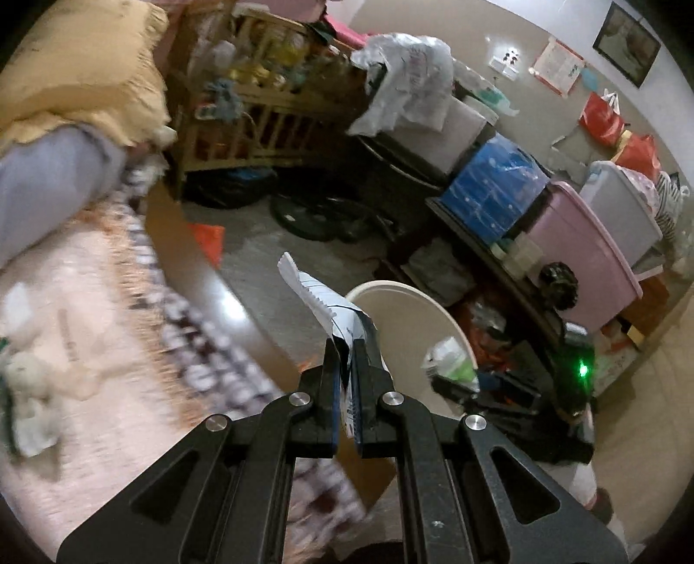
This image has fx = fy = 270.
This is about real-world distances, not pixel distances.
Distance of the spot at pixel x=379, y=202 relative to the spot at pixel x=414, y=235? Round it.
42 cm
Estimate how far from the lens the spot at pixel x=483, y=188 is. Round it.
84 cm
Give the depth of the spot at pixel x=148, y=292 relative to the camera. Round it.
23 cm
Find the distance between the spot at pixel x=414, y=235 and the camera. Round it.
108 cm
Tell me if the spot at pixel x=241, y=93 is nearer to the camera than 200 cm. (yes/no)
yes
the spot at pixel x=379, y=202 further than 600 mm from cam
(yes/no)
yes
